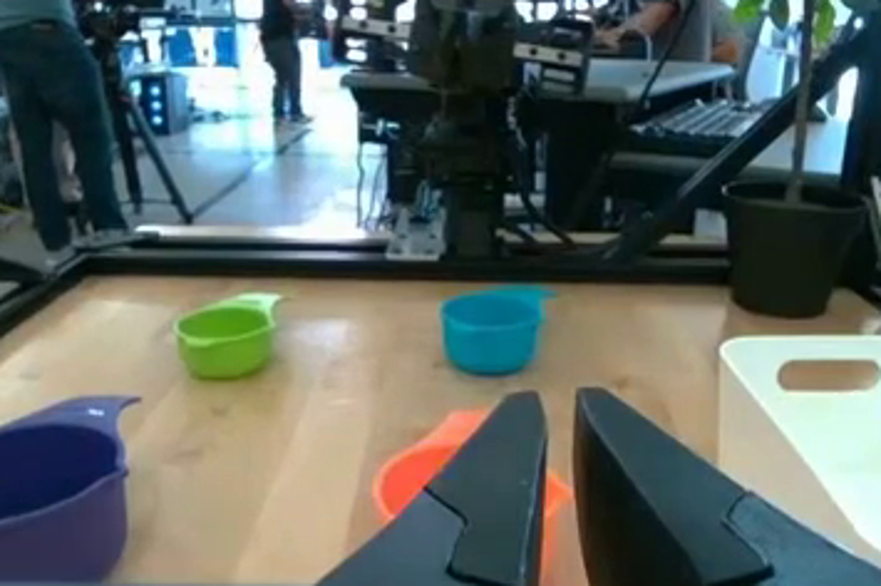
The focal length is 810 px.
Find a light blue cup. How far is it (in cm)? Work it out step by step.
Location: (490, 316)
Endpoints: (446, 338), (540, 327)
Span in the image = sqrt((540 - 446)^2 + (338 - 327)^2) = 95 px
Physical span ≈ 6.5 cm
Depth = focal length * physical span / span in the image = 810 * 6.5 / 95 = 55.4 cm
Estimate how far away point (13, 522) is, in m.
0.305
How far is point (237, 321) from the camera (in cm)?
57.4
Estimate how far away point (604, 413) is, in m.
0.096
